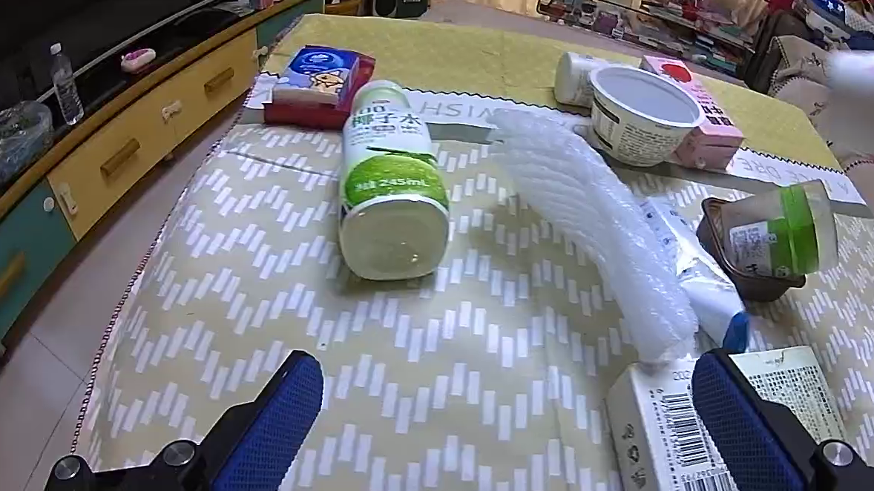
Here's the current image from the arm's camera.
1. Would cropping away the right half of the photo leave the part of the pink carton seen at 710,144 in it?
no
2. Which of the barcode or the white tube could a straight wire from the camera reach only using the longer length?
the white tube
3. Were the white tube and the white bottle seen at 572,77 swapped, would the camera then see the white tube to the right or left of the white bottle seen at 572,77?
left
4. If the picture were reflected across its vertical centre line, is the white bottle seen at 572,77 then to the left or right of the tissue pack?
left
5. If I push the barcode from its right side, will it move toward the centre or away from the centre of the photo?
toward the centre
6. If your gaze crosses the photo side to side and lands on the tissue pack earlier than the barcode, which edge is it heading toward, left or right?
right
